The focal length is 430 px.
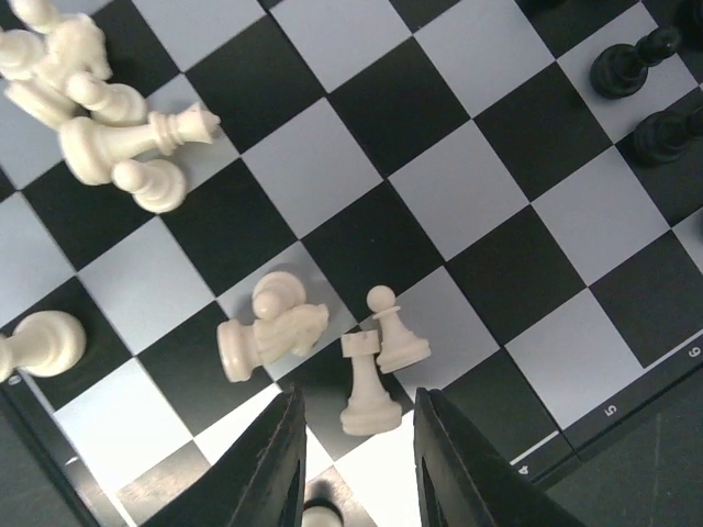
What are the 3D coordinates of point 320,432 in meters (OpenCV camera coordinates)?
(-0.008, 0.052, 0.133)

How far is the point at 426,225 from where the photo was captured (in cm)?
13.1

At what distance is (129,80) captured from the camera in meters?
0.13

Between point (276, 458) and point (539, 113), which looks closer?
point (276, 458)

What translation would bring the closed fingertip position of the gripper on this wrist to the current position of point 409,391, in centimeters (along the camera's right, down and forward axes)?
(1.6, 0.6, 3.7)

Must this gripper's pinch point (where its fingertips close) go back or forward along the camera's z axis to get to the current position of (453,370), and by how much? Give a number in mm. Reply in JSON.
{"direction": "forward", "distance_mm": 37}

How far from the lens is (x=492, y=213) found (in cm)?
13.1

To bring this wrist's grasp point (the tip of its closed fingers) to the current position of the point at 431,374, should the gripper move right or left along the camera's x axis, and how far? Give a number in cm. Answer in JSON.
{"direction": "right", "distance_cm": 2.3}

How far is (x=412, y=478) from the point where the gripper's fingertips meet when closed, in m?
0.05

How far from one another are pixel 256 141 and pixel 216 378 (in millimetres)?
74

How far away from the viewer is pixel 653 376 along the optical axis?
0.433 feet

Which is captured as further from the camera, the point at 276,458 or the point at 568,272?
the point at 568,272

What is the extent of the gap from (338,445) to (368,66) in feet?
0.38

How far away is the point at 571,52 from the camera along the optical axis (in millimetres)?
130

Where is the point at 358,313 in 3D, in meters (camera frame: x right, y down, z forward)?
(0.004, 0.015, 0.132)

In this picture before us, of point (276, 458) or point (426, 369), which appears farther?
point (426, 369)

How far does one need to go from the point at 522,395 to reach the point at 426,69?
4.11 inches

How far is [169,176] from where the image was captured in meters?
0.12

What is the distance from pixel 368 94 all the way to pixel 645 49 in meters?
0.07

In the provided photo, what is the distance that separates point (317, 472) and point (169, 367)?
5.6 cm

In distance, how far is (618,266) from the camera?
131 millimetres

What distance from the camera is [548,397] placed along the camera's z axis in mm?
132

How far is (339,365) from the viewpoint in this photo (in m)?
0.13

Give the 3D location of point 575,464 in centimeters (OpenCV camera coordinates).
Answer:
(7.2, 6.3, 13.3)

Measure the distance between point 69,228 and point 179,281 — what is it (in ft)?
0.12
